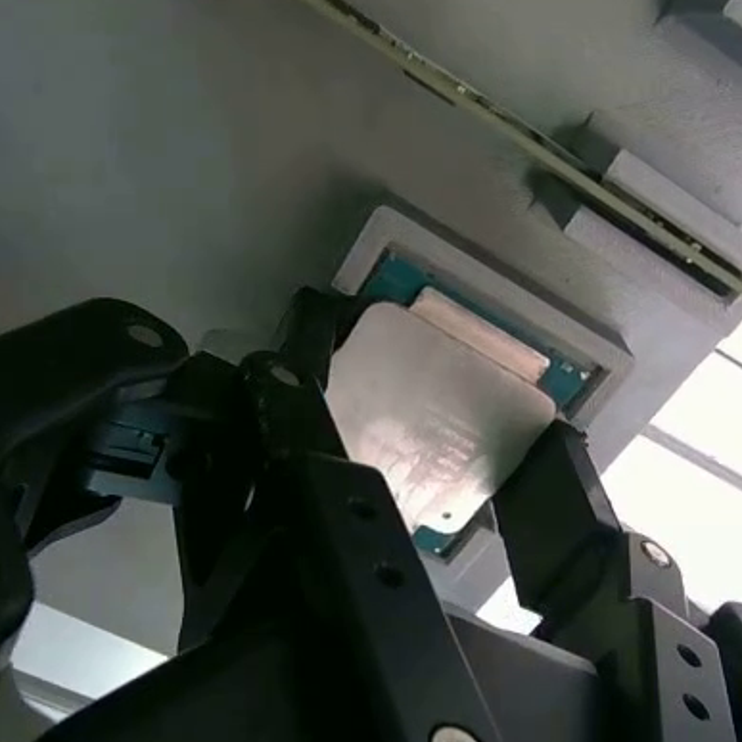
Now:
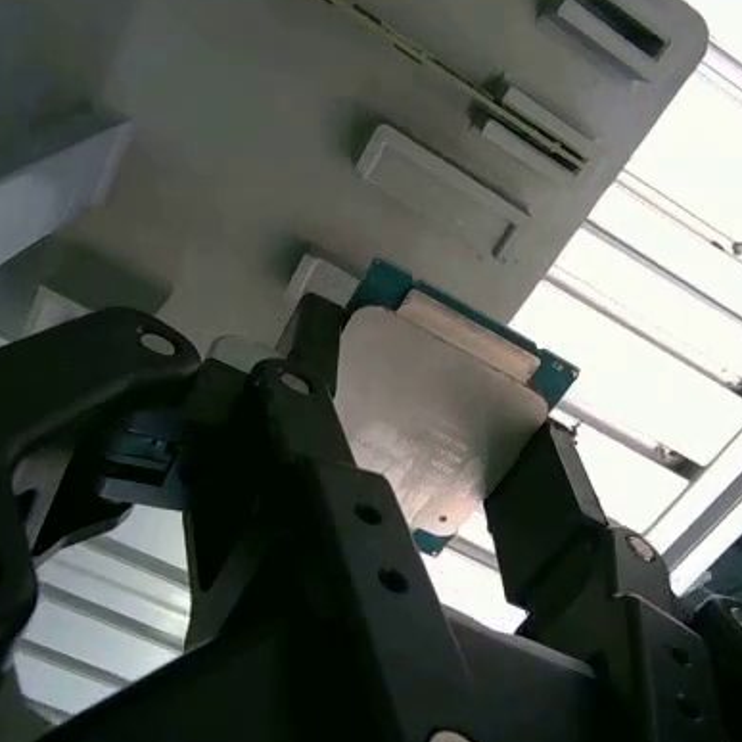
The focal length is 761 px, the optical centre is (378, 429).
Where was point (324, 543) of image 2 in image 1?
on the gripper
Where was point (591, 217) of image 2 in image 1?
[719, 339]
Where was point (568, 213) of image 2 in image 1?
[688, 340]
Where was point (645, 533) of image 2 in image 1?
out of view
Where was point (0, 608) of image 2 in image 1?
on the gripper
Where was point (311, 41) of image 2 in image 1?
[259, 63]
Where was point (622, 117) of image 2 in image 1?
out of view
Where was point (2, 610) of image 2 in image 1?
on the gripper
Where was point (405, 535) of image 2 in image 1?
on the gripper
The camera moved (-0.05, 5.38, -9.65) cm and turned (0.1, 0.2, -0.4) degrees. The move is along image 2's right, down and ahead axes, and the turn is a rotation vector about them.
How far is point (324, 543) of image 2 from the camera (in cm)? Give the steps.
Same point in image 1: it moves with the camera, so can't triangulate
Depth ≈ 8.0 cm
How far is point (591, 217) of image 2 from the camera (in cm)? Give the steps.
Same point in image 1: (719, 339)
Lens distortion: small
Without the rotation = (719, 339) rotated by (-0.1, -0.2, 0.4) degrees = (716, 343)
Shift in y = 343 − 217 = 126 px
Pixels from centre = 343 − 429 = -86 px
Depth = (focal length × move down − pixels from centre × move ahead) / shift = (761 × 5.38 − (-86) × (-9.65)) / 126 = (4094.18 − 829.9) / 126 = 3264.28 / 126 = 25.9 cm
